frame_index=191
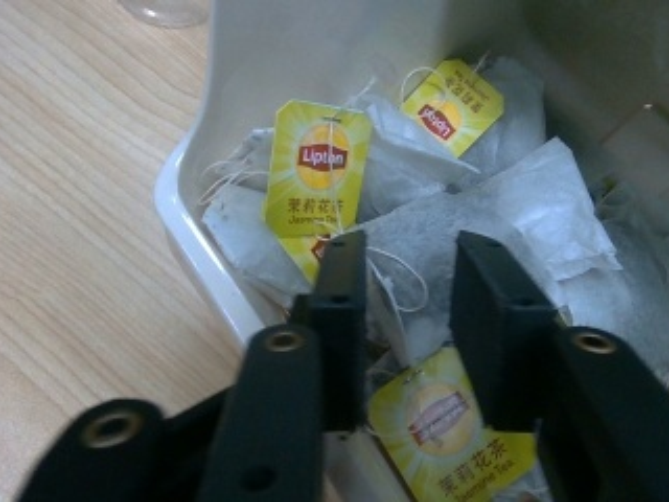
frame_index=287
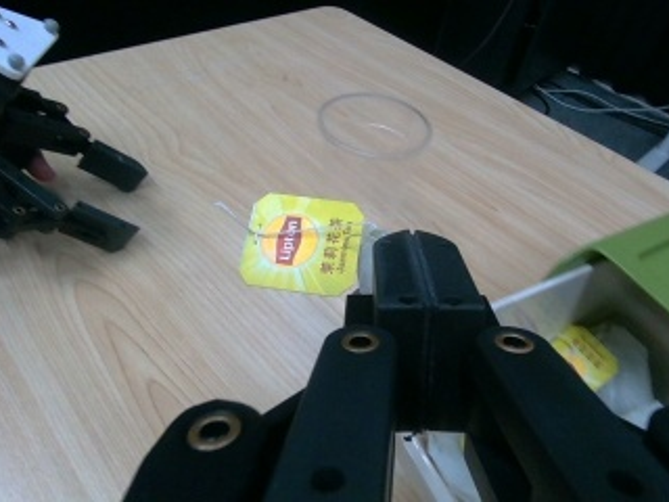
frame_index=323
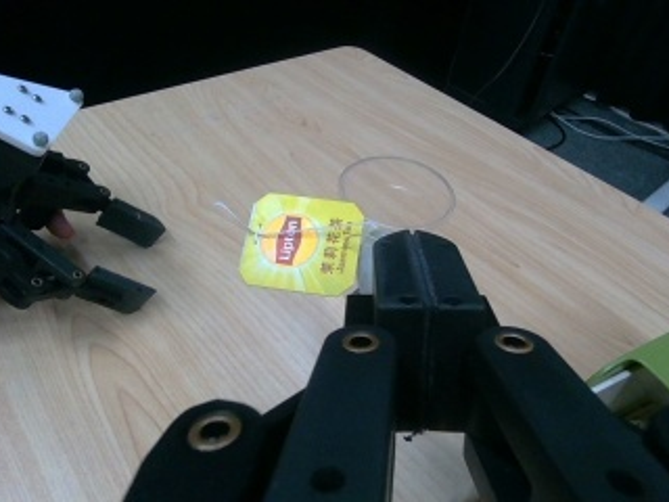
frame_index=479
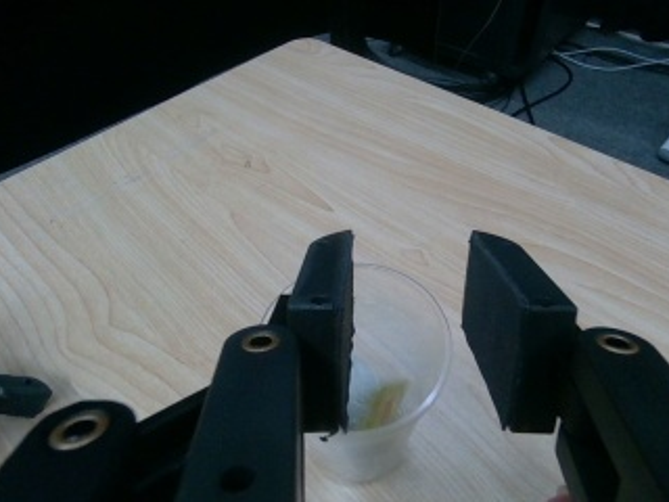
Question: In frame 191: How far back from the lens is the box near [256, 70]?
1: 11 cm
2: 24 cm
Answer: 1

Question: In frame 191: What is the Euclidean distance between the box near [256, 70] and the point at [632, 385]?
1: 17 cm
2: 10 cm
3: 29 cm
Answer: 2

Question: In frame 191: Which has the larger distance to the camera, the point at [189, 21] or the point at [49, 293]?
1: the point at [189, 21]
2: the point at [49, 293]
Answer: 1

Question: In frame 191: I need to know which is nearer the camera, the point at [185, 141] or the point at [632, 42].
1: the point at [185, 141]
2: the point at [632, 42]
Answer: 1

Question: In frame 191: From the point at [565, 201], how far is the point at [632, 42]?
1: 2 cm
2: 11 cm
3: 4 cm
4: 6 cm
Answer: 4

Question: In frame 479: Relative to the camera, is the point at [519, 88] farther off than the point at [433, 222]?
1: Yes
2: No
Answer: 1

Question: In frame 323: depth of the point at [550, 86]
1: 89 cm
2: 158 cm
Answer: 2

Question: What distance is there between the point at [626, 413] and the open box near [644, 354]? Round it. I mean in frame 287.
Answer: 3 cm

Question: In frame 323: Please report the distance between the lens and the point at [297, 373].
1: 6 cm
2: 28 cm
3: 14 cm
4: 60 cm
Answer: 2

